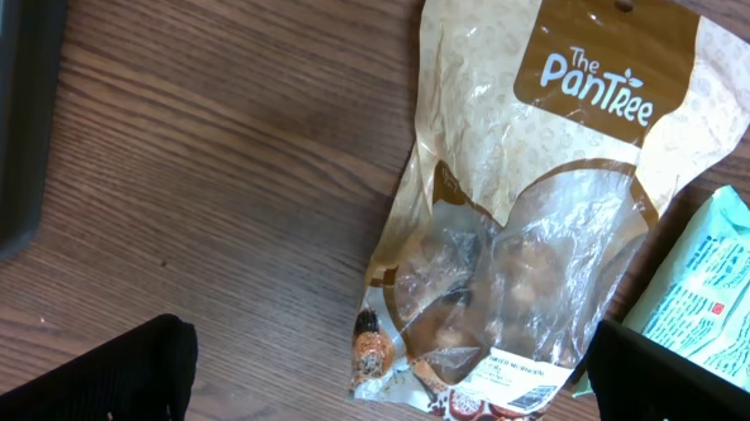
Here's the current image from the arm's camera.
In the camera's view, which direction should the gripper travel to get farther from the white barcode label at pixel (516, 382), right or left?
Left.
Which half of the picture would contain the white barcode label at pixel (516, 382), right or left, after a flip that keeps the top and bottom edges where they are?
Left.
